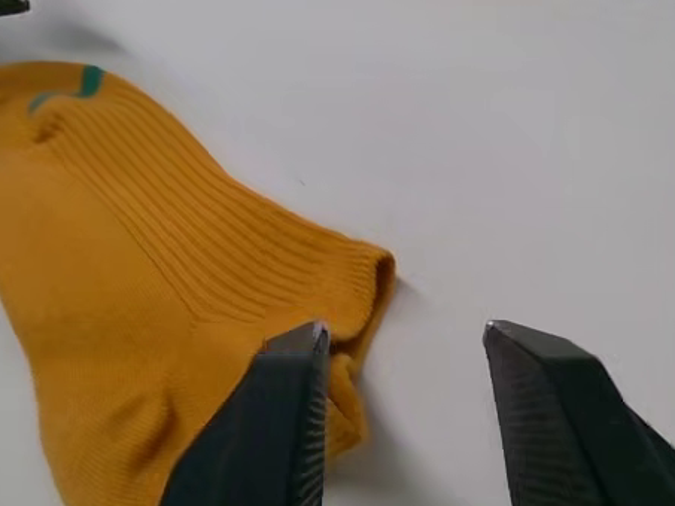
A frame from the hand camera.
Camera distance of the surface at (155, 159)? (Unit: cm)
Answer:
Approx. 19.5 cm.
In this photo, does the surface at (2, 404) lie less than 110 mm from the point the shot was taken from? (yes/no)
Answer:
No.
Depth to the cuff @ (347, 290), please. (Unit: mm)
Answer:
Approx. 149 mm.
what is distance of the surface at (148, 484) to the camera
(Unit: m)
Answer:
Approx. 0.122 m.
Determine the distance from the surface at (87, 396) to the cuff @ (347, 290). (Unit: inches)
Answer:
Approx. 2.6 in.
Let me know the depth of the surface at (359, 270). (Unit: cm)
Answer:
Approx. 15.0 cm.
